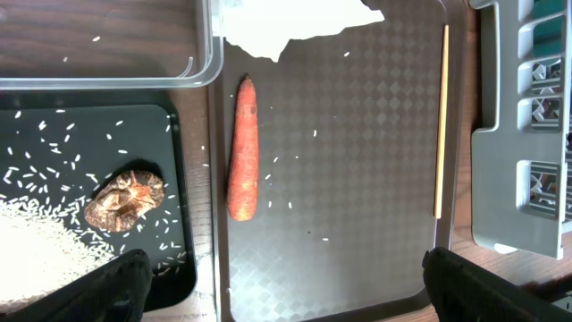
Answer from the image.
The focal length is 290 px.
Operator: Treating the picture as a map oriented with south at the top, which is further south: the carrot at (241, 196) or the tissue at (264, 22)?
Robot: the tissue
Operator: If your eyes travel up the frame, which of the tissue at (264, 22) or the carrot at (241, 196) is the final one they meet?
Robot: the tissue
